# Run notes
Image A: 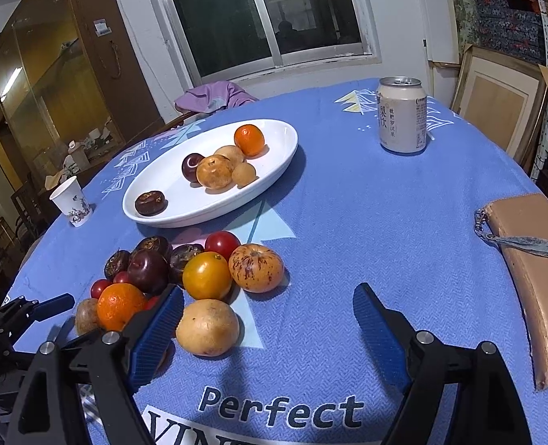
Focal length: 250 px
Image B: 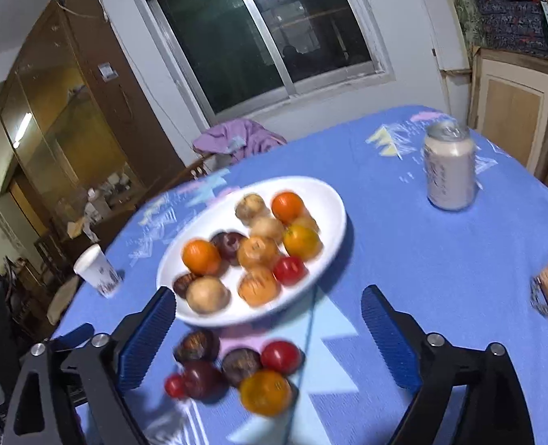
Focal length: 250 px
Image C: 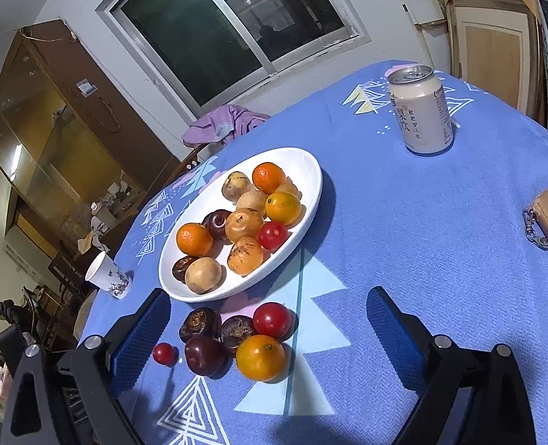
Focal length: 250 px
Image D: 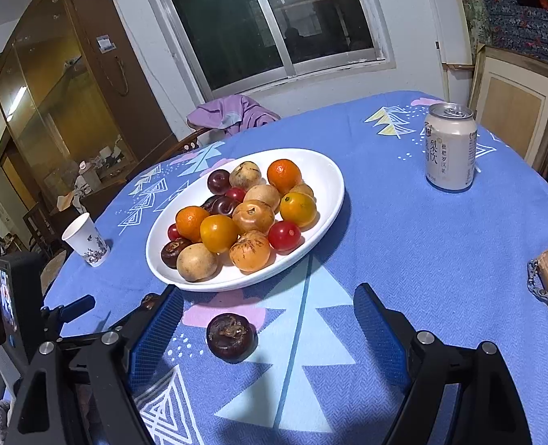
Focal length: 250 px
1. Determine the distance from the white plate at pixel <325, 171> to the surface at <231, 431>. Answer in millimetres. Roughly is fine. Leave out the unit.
288
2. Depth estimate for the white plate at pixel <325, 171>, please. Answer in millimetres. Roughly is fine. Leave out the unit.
300
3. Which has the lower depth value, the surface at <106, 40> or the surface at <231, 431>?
surface at <231, 431>
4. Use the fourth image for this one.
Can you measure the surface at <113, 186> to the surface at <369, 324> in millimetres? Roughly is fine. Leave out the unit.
1303
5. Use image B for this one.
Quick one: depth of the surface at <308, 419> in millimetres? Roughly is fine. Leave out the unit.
142
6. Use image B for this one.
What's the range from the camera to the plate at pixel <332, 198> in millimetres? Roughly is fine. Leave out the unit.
298
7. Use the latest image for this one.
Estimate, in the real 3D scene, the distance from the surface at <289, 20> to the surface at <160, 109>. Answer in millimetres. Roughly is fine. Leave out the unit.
943
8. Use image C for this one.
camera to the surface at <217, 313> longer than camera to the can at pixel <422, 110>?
yes
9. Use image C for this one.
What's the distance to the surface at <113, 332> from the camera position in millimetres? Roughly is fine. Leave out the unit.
70
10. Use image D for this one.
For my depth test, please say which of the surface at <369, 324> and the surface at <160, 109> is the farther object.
surface at <160, 109>
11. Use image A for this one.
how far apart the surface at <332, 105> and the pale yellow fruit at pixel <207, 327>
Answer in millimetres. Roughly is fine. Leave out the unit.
456
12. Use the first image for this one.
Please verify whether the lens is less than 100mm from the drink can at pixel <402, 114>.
no
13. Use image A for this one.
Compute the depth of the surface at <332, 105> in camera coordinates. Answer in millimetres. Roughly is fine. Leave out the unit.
450
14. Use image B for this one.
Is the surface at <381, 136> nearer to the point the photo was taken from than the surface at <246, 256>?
no
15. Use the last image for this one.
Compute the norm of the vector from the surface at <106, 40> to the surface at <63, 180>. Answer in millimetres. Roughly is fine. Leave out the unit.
1159
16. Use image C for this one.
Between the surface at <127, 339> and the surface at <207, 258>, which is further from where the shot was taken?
surface at <207, 258>
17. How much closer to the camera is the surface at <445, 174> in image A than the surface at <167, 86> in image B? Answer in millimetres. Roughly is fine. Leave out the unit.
1008
